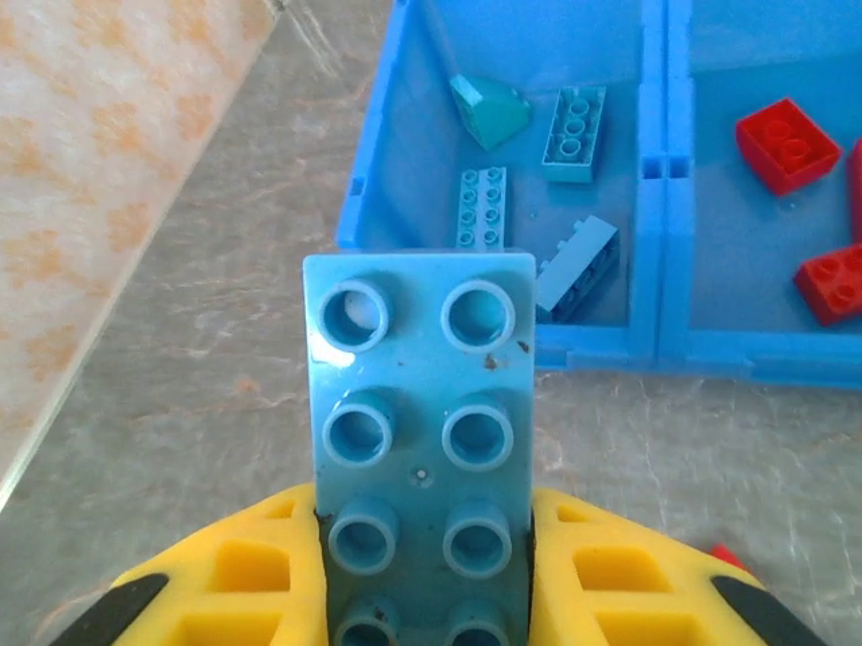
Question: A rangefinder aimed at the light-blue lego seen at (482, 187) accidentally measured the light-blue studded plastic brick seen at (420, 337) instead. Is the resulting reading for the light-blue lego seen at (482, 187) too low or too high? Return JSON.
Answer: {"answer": "too low"}

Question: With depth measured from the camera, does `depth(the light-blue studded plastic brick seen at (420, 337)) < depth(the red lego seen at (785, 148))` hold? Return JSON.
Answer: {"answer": "yes"}

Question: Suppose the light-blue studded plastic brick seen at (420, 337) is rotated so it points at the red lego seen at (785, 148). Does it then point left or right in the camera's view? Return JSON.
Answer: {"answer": "right"}

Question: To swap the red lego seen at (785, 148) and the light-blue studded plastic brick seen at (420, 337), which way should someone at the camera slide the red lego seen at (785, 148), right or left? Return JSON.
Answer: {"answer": "left"}

